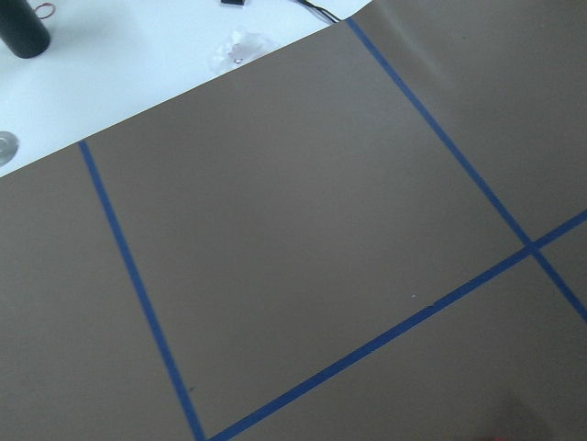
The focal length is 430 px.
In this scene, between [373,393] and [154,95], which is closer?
[373,393]

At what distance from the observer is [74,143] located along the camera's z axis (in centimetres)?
56.3

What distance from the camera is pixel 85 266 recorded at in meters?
0.501

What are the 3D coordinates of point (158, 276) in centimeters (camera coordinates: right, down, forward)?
(-15.7, 6.2, 49.3)

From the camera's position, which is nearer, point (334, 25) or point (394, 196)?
point (394, 196)

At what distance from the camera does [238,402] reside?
44.0 centimetres

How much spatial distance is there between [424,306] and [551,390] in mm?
148

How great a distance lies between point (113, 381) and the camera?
453 mm

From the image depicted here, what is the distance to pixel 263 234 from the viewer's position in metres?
0.506

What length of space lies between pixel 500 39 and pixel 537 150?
177 millimetres

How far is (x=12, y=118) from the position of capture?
1.934 feet

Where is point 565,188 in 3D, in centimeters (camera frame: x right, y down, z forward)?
(32.6, -4.0, 50.9)

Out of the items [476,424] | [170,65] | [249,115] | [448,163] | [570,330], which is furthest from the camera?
[170,65]

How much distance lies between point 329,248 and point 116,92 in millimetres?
373

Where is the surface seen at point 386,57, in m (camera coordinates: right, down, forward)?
(0.129, -0.229, 0.592)

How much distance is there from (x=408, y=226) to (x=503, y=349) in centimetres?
16.4

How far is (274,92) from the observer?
22.82 inches

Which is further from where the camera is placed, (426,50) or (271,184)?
(426,50)

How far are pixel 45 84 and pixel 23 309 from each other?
323mm

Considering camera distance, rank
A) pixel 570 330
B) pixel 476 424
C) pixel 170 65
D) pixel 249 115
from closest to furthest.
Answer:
pixel 476 424, pixel 570 330, pixel 249 115, pixel 170 65

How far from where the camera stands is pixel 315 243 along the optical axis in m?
0.499

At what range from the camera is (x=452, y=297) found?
47.0 cm

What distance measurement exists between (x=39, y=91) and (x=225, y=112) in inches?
10.77
